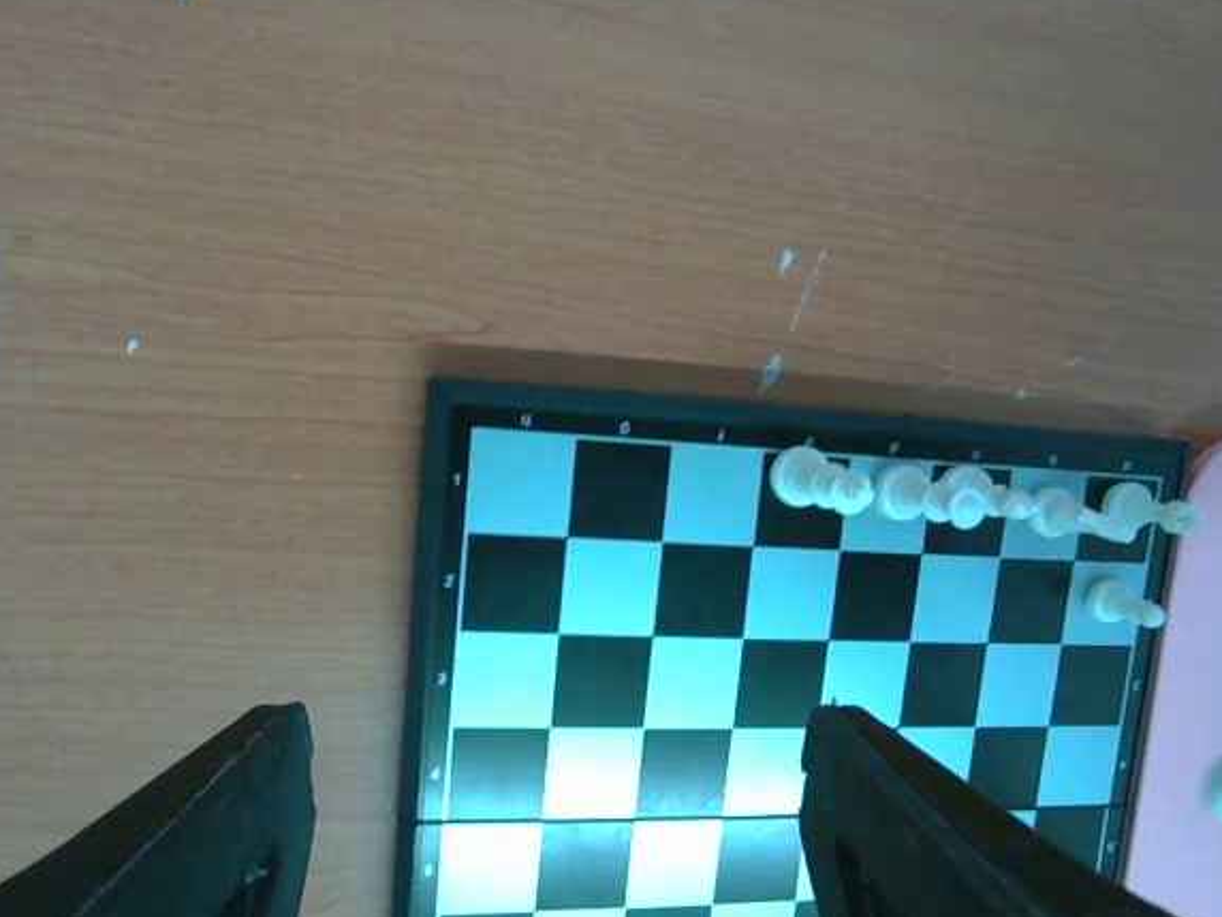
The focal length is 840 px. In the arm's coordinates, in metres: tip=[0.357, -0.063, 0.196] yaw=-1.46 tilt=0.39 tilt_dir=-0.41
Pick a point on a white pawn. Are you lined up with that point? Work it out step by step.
White pawn: at (1109, 601)
Going straight down, the gripper lands at: (450, 517)
Offset right in the picture ≈ 0.236 m
Offset up in the picture ≈ -0.037 m
Picture right, in the arm's axes = (cos(yaw), sin(yaw)) = (cos(-1.46), sin(-1.46)) = (0.111, -0.994)
Picture up, in the arm's axes = (-sin(yaw), cos(yaw)) = (0.994, 0.111)
Move = offset right × picture right + offset up × picture up = 0.236 × (0.111, -0.994) + (-0.037) × (0.994, 0.111) = (-0.011, -0.239) m
Target = tip + move = (0.357, -0.063) + (-0.011, -0.239) = (0.346, -0.302) m
Length of the move = √((-0.011)² + (-0.239)²) = 0.239 m
Lined up (within 0.02 m)? 0.239 ≥ 0.02, so no
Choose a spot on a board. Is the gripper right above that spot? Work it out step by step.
Board: at (635, 627)
Going straight down, the gripper lands at: (450, 517)
Offset right in the picture ≈ 0.060 m
Offset up in the picture ≈ -0.038 m
Picture right, in the arm's axes = (cos(yaw), sin(yaw)) = (cos(-1.46), sin(-1.46)) = (0.111, -0.994)
Picture up, in the arm's axes = (-sin(yaw), cos(yaw)) = (0.994, 0.111)
Move = offset right × picture right + offset up × picture up = 0.060 × (0.111, -0.994) + (-0.038) × (0.994, 0.111) = (-0.031, -0.064) m
Target = tip + move = (0.357, -0.063) + (-0.031, -0.064) = (0.326, -0.127) m
Length of the move = √((-0.031)² + (-0.064)²) = 0.071 m
Lined up (within 0.02 m)? 0.071 ≥ 0.02, so no
